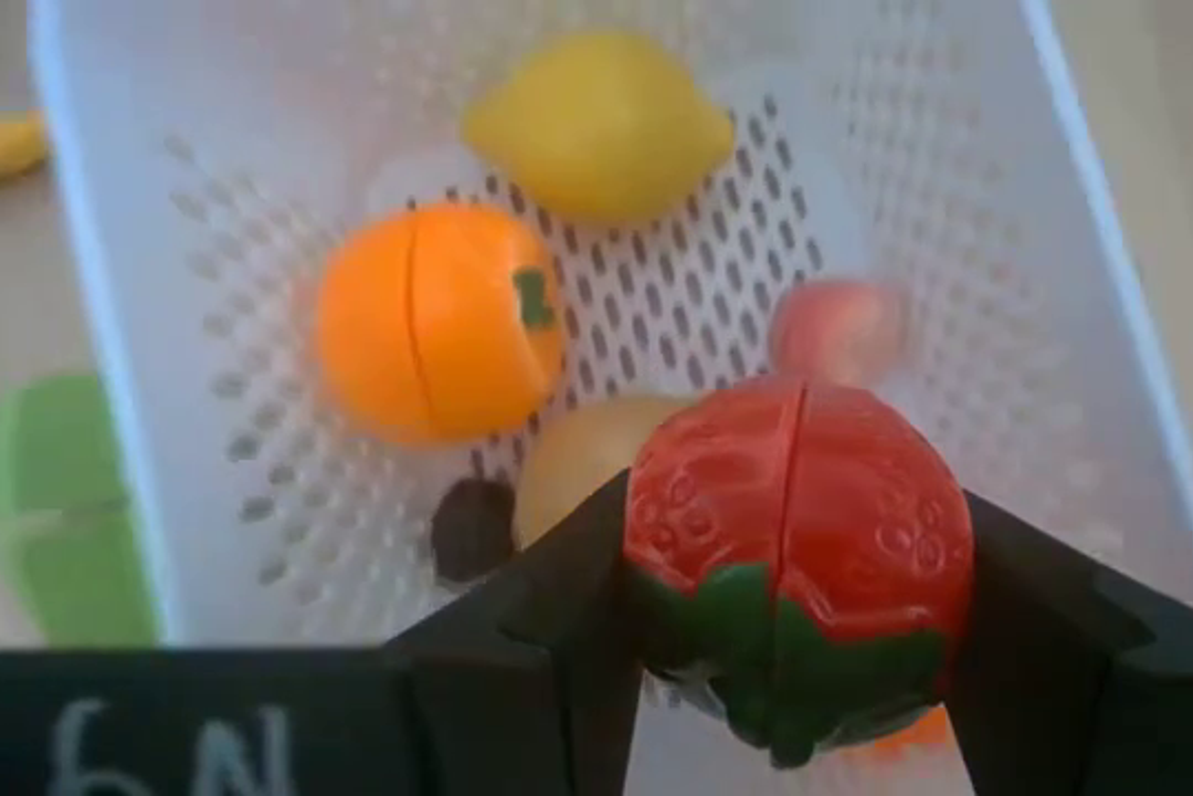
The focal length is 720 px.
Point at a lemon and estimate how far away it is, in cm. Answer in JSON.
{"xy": [599, 122], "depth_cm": 14.8}
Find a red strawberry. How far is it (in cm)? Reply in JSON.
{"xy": [798, 551], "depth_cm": 7.1}
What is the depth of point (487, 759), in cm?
4.3
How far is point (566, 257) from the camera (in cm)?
18.0
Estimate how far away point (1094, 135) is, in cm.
19.9
